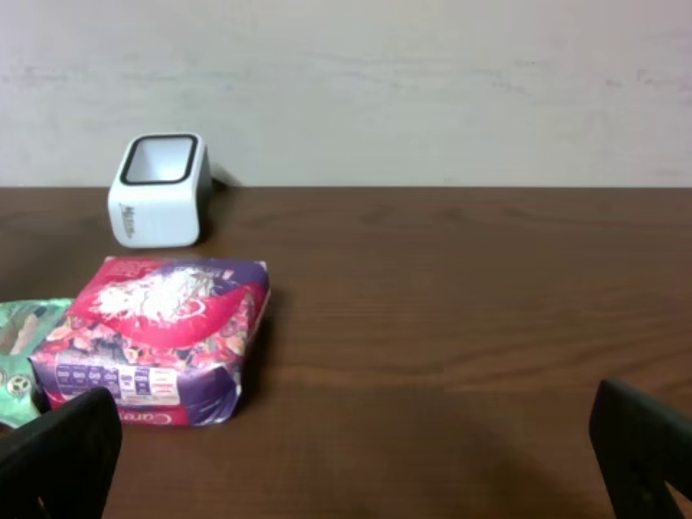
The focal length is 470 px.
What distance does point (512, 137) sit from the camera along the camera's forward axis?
0.57 metres

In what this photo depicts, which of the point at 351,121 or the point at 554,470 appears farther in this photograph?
the point at 351,121

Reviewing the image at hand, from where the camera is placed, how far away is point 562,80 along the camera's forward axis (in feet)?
1.76

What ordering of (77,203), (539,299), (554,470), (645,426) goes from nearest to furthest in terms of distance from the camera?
(645,426)
(554,470)
(539,299)
(77,203)

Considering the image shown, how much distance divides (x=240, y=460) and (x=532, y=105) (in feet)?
1.63

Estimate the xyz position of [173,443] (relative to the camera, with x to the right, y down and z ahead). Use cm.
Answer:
(-10.4, 11.1, 28.1)

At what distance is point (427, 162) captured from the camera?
592 millimetres

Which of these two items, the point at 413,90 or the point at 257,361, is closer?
the point at 257,361

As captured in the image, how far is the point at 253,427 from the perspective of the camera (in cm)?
29.0

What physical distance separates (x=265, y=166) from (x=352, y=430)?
40.3cm

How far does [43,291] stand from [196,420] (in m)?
0.24

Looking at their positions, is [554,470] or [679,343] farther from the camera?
[679,343]

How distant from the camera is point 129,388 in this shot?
0.869 ft

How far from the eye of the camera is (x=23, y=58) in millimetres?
546

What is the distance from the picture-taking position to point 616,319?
1.206ft

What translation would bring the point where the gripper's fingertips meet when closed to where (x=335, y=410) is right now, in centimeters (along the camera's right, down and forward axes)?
(-0.7, 6.2, 20.4)

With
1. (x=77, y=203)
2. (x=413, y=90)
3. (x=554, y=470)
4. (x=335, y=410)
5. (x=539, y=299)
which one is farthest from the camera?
(x=77, y=203)

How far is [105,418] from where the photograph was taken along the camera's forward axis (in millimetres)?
89

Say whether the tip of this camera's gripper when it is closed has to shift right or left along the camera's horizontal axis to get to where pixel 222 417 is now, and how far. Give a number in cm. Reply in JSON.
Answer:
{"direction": "left", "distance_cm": 7.6}

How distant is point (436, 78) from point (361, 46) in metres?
0.09

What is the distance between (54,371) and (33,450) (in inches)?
9.14

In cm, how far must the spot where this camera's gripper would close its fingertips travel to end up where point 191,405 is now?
20.6

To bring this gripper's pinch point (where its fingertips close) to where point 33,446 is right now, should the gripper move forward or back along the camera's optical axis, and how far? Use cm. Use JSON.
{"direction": "back", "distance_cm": 2.3}

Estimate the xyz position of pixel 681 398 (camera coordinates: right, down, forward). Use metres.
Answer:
(0.216, 0.090, 0.298)

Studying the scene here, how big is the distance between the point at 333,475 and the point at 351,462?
0.01 m

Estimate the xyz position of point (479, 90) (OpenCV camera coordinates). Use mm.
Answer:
(156, -198, 544)

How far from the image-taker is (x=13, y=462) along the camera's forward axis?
68 millimetres
